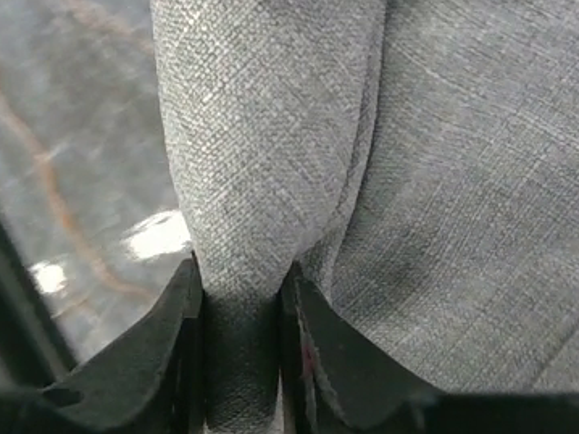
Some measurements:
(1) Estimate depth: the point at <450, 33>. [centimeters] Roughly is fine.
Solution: 13 cm
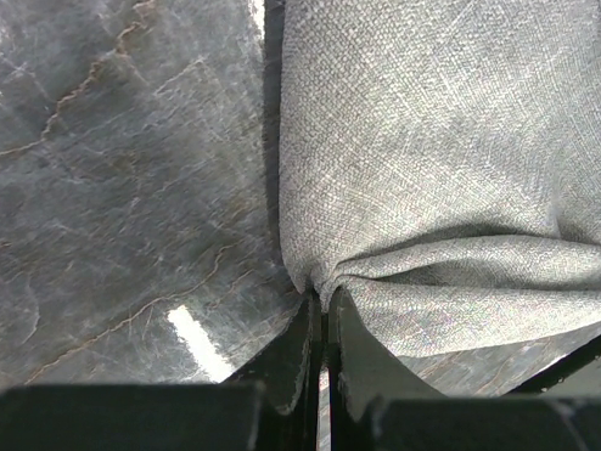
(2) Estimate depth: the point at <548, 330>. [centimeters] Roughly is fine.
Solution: 18 cm
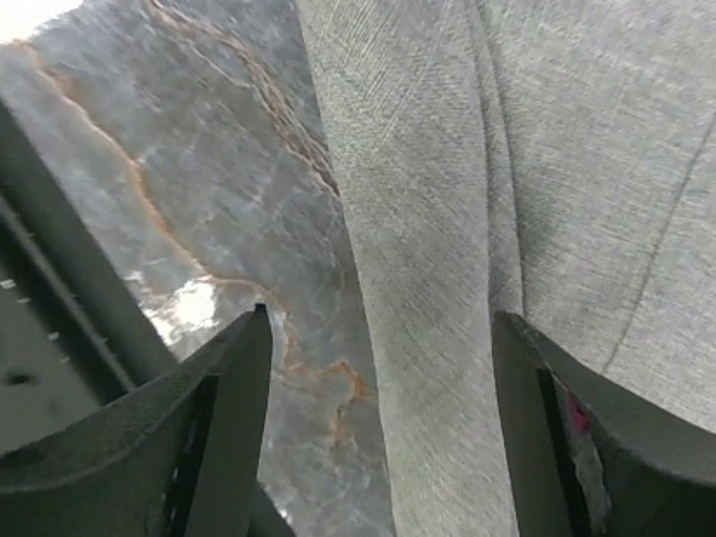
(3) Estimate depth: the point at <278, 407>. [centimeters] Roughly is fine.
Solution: 20 cm
